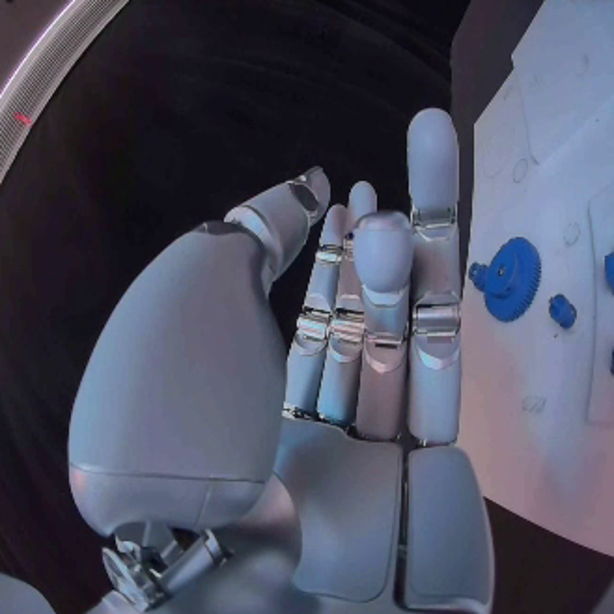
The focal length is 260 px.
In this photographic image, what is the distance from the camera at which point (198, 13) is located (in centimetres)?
67.6

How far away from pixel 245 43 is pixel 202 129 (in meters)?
0.331

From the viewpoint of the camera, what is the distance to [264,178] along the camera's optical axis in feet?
1.899

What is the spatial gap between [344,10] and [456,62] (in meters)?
0.572

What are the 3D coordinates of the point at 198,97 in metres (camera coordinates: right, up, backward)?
(-0.315, 0.505, -0.609)

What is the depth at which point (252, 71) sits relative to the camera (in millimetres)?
628

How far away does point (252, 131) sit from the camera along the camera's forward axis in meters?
0.597

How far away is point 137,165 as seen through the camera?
1.868 feet

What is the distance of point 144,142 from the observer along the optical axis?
0.581m

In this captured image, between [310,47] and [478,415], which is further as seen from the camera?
[310,47]

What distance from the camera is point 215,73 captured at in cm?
62.5

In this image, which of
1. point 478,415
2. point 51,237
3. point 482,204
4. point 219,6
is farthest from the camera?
point 219,6

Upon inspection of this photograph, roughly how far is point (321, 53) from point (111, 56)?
91.0cm

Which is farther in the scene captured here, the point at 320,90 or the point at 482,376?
the point at 320,90

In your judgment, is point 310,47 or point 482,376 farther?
point 310,47

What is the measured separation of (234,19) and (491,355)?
1090mm

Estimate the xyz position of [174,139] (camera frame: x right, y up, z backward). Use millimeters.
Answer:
(-369, 380, -586)

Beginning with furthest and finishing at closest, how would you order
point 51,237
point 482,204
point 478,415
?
point 51,237 > point 482,204 > point 478,415

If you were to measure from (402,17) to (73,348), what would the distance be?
4.796ft

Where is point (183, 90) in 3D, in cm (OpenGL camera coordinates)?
(-37.5, 54.5, -61.3)

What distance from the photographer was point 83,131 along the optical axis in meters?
0.580

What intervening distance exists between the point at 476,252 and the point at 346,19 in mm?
879

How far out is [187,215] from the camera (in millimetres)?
558
